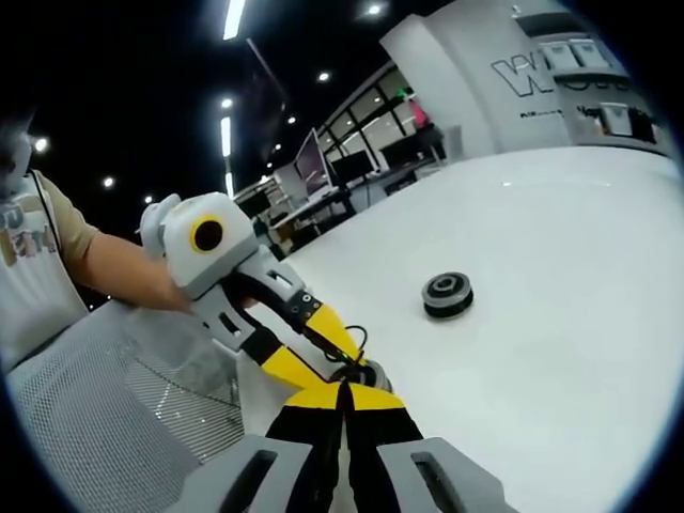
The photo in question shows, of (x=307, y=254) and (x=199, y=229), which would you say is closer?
(x=199, y=229)

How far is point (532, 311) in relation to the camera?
0.117m

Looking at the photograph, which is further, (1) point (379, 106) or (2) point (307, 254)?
(1) point (379, 106)

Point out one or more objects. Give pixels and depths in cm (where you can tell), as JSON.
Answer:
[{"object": "wheel", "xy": [448, 292], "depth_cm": 15.8}, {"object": "thin black rubber ring", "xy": [358, 338]}]

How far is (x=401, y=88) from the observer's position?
2.438m

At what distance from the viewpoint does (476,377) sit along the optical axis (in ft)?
0.346

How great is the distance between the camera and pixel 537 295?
125 mm

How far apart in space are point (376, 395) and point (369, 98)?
412.6 cm

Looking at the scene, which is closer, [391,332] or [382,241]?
[391,332]

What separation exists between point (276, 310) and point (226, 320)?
0.039 metres

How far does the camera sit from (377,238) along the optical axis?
41.6cm

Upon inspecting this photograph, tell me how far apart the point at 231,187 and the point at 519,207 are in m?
4.997

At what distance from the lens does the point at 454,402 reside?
100 mm

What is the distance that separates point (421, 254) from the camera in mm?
276

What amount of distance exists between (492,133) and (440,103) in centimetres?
60.2

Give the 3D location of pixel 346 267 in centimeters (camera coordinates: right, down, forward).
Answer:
(0.4, -0.6, 35.6)

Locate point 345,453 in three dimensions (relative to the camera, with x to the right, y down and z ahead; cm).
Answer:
(0.1, 10.4, 9.8)

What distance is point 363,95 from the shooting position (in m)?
2.969
